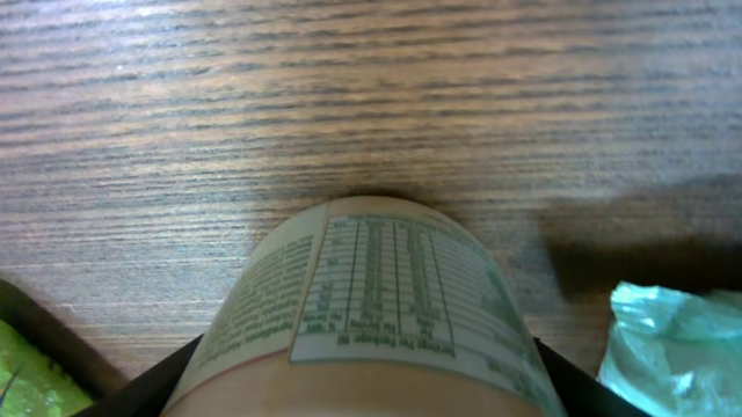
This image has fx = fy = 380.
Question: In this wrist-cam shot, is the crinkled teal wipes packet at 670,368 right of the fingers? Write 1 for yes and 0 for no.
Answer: 1

